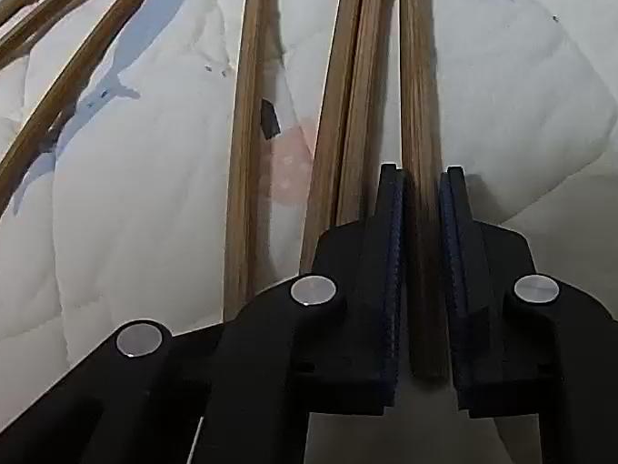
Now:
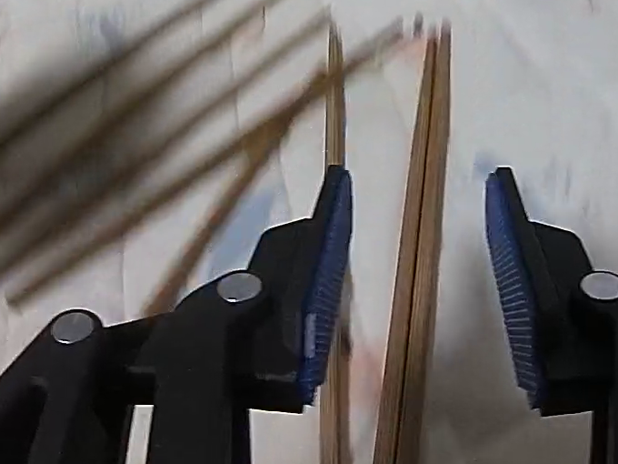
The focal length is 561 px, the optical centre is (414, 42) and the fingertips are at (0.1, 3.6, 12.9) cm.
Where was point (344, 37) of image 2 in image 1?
out of view
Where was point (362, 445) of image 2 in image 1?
[287, 249]
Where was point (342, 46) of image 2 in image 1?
out of view
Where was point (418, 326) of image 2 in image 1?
[363, 85]
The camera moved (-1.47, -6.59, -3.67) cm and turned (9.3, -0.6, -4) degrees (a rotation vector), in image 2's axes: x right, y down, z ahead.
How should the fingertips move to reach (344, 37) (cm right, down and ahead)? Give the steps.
Match in image 1: out of view, so can't triangulate
Estimated depth ≈ 30.9 cm
Right of the camera = (x - centre x) * depth / focal length = (344 - 414) * 30.9 / 561 = -3.9 cm
Down from the camera = (y - centre y) * depth / focal length = (37 - 42) * 30.9 / 561 = -0.3 cm
Offset = (right, down, depth) - fingertips = (-3.9, -0.3, 30.9) - (0.1, 3.6, 12.9) = (-4.0, -3.9, 18.0) cm
Between the fingers? no
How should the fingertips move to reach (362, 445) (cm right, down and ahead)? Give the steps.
Match in image 1: (287, 249)
Lens distortion: significant, but it mostly cancels in the depth
Corrected for the turn = (287, 249) rotated by (-9.3, 0.6, 4) degrees = (265, 349)
Shift in x = 265 - 362 = -97 px
Pixels from centre = 265 - 414 = -149 px
Depth = (focal length * move right - pixels from centre * move ahead) / shift = (561 * (-1.47) - (-149) * (-3.67)) / (-97) = (-824.67 - 546.83) / (-97) = -1371.5 / (-97) = 14.1 cm
Right of the camera ≈ -1.6 cm
Down from the camera ≈ 12.5 cm
Offset = (right, down, depth) - fingertips = (-1.6, 12.5, 14.1) - (0.1, 3.6, 12.9) = (-1.7, 8.9, 1.2) cm
Between the fingers? no
